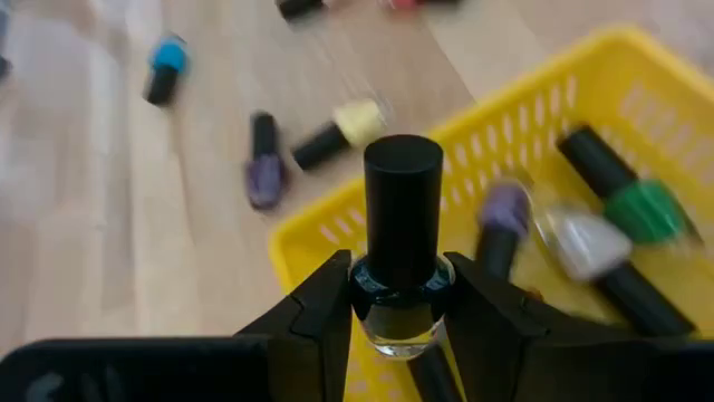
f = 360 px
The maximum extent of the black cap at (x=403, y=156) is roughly 3 centimeters.
